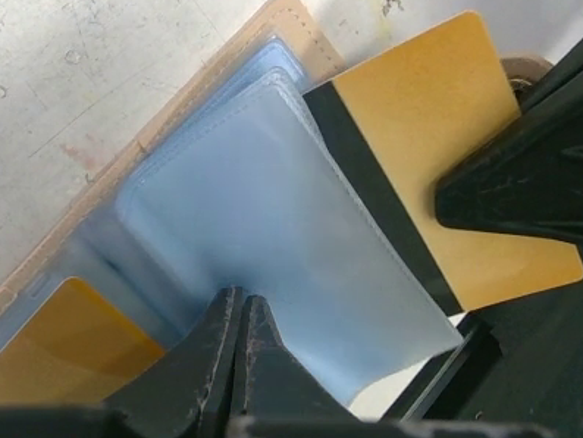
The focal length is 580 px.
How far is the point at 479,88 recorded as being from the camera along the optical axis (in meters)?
0.137

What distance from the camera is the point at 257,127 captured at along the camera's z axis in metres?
0.146

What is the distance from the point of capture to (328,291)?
0.540 feet

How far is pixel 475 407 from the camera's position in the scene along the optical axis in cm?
22.1

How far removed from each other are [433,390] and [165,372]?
148 mm

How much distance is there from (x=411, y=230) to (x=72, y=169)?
0.298ft

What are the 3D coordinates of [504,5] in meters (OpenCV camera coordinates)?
(0.072, -0.072, 0.201)

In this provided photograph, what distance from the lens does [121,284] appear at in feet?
0.446

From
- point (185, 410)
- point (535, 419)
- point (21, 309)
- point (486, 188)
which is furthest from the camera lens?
point (535, 419)

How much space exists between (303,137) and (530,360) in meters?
0.148

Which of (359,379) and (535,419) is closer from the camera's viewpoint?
(359,379)

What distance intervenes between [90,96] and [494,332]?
0.172 m

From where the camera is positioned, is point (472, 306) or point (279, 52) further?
point (472, 306)

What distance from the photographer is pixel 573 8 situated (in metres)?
0.222

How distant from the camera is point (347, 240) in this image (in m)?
0.162

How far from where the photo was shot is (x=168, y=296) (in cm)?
14.3

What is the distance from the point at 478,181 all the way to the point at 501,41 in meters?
0.082

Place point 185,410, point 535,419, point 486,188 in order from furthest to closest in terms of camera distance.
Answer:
point 535,419, point 486,188, point 185,410

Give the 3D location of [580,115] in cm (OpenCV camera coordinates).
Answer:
(6.0, -2.2, 12.4)

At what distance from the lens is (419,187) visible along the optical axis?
155 mm

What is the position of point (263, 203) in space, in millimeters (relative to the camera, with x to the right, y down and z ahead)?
(-7, -4, 150)

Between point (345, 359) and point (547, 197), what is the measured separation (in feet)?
0.239

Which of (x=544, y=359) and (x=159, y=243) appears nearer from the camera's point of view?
(x=159, y=243)
